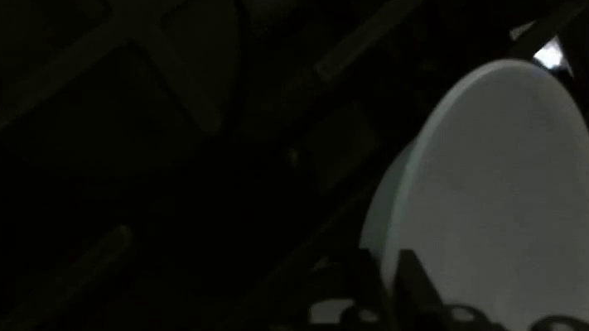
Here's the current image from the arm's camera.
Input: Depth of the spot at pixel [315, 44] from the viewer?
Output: 26.5 cm
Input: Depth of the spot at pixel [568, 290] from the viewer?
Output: 22.3 cm
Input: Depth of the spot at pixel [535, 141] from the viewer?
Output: 20.7 cm
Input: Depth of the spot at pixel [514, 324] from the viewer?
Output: 21.9 cm
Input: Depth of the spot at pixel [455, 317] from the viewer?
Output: 12.6 cm
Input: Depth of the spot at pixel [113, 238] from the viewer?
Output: 19.0 cm
